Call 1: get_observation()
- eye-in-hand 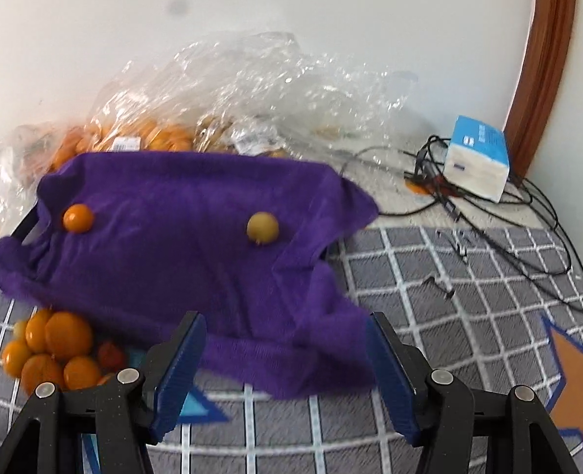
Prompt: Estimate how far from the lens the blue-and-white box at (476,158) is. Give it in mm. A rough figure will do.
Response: 315 mm.

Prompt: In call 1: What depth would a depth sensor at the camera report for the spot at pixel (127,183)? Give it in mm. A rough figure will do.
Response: 322 mm.

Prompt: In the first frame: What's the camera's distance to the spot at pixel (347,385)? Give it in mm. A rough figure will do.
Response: 179 mm.

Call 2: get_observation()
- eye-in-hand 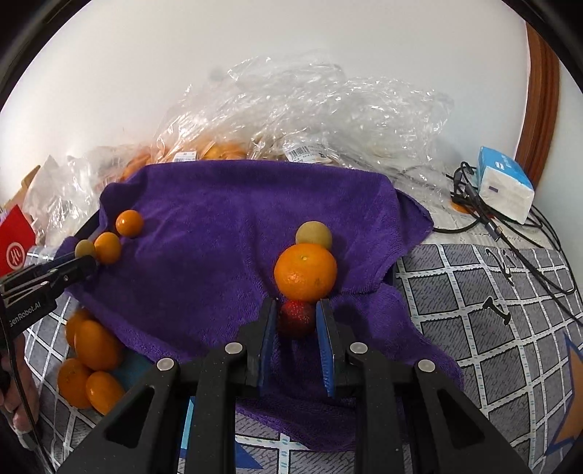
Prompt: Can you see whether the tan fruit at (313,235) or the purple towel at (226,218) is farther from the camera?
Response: The purple towel.

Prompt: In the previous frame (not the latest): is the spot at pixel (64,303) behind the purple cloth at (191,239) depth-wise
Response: No.

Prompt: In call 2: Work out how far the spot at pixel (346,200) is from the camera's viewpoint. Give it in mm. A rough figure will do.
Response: 205 mm.

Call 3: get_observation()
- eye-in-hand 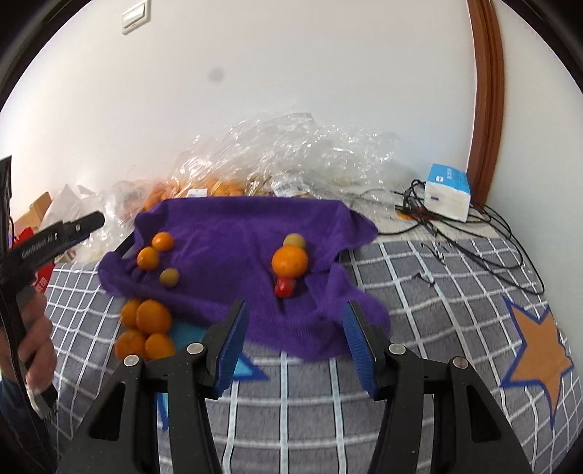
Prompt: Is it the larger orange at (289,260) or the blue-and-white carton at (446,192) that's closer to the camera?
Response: The larger orange.

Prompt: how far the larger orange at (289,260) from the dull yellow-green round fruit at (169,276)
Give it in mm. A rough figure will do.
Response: 145 mm.

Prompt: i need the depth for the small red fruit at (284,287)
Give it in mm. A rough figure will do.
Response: 219 mm.

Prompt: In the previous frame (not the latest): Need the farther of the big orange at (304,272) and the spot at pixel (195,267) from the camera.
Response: The spot at pixel (195,267).

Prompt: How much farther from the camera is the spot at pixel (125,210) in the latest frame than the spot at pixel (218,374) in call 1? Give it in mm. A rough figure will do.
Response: 157 mm.

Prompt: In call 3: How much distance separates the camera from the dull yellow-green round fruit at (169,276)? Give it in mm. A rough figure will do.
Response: 236 mm.

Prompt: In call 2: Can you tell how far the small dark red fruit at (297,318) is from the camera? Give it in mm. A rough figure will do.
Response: 122 mm.

